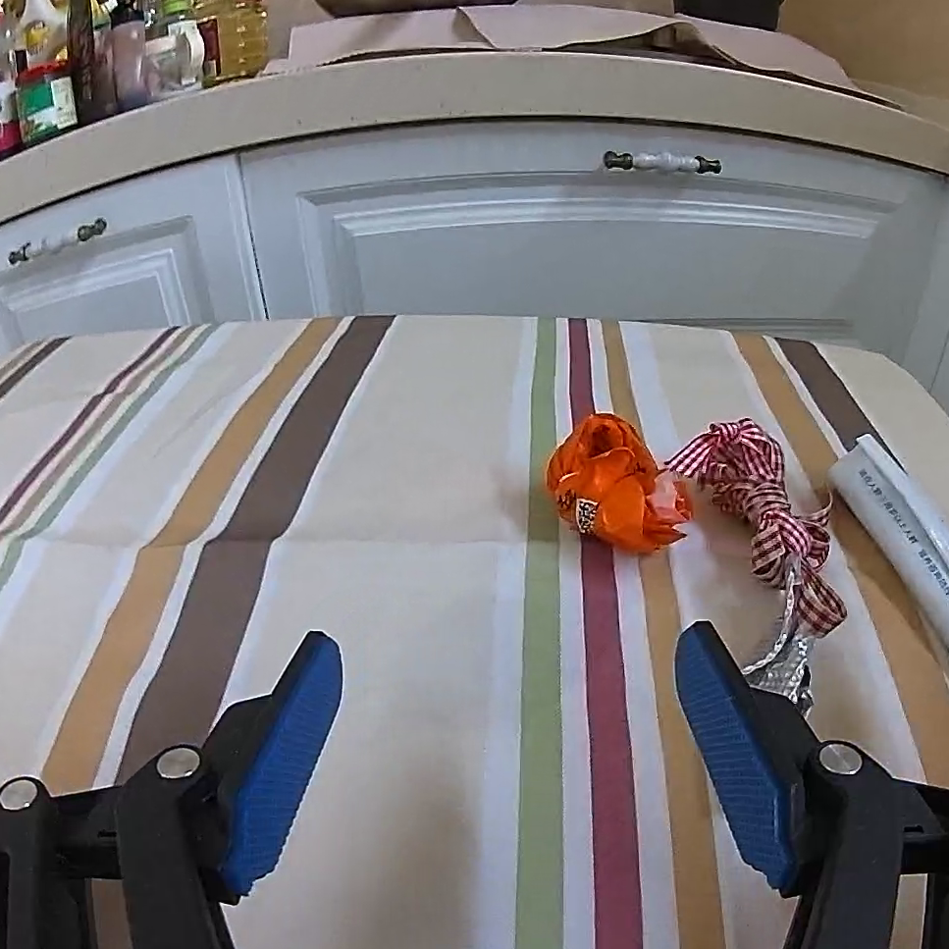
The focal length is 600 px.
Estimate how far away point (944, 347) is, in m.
0.621
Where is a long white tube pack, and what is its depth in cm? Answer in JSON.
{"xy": [936, 576], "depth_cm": 18.5}
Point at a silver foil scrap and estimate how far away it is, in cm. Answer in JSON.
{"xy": [779, 664], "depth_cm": 16.4}
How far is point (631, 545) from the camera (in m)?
0.210
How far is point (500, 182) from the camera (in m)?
0.506
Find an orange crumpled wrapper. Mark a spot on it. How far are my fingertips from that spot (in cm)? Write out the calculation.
Where the fingertips would meet: pixel (506, 646), depth ≈ 13.1 cm
Orange crumpled wrapper: pixel (612, 498), depth ≈ 20.7 cm
Ahead = object depth - fingertip depth = 20.7 - 13.1 = 7.6 cm
Right of the fingertips ≈ 3.7 cm
Down from the fingertips ≈ -3.2 cm
Straight-line distance = √(ahead² + right² + down²) = √(7.6² + 3.7² + (-3.2)²) = 9.0 cm
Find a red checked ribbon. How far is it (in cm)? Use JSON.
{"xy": [769, 517], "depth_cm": 20.5}
